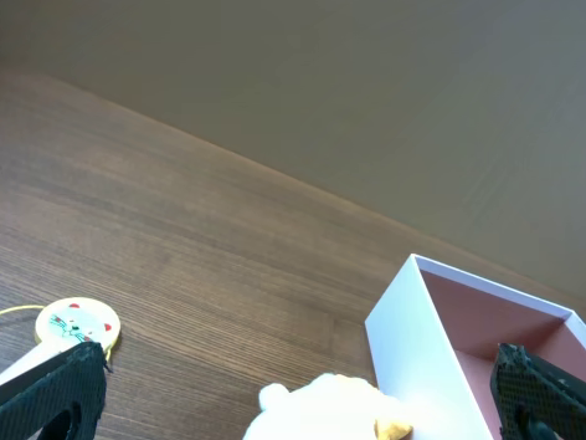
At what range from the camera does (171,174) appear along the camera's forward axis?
1.606 ft

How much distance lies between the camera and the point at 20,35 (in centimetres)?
55.9

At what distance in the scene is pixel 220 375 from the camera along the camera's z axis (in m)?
0.29

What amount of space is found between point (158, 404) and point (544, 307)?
0.35 m

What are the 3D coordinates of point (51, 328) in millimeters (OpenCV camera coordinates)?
(-151, 68, 255)

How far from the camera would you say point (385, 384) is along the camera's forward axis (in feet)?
1.06

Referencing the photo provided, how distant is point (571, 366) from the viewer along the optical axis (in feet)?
1.20

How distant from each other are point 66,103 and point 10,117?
9.1 centimetres

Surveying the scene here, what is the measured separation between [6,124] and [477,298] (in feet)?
1.71

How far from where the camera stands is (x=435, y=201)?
2.064ft

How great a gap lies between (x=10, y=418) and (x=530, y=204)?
69.5cm

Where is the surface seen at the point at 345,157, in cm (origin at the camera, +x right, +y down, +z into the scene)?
(8.0, -9.4, 60.5)

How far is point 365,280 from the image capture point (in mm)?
464

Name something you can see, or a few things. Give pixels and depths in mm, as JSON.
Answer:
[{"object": "duck", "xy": [325, 412], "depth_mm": 211}, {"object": "small yellow rattle drum", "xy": [75, 323], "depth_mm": 264}]

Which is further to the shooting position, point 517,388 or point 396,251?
point 396,251

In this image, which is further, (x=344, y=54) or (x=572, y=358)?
(x=344, y=54)

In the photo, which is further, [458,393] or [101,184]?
[101,184]

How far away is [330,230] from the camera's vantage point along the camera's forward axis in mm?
530
